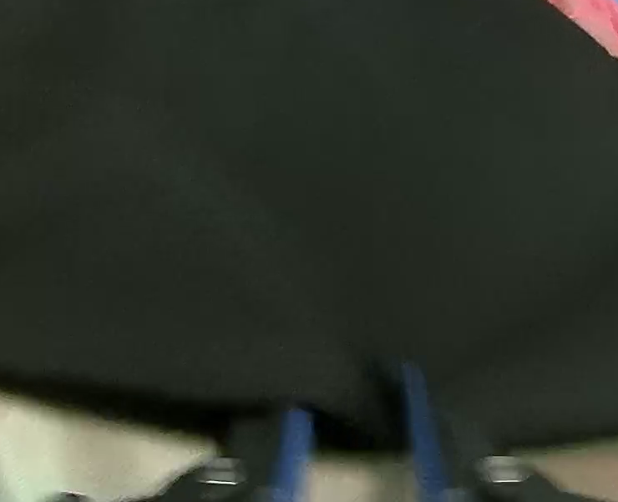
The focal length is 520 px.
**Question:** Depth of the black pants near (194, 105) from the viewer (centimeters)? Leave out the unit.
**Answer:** 14.2

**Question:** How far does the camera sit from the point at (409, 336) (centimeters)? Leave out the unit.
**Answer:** 13.1

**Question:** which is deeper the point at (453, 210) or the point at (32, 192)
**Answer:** point at (453, 210)

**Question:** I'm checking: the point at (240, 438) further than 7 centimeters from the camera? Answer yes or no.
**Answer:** Yes

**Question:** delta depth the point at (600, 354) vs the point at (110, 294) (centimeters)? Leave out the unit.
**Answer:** 3.1

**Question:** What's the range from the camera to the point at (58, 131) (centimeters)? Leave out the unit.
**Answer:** 12.8

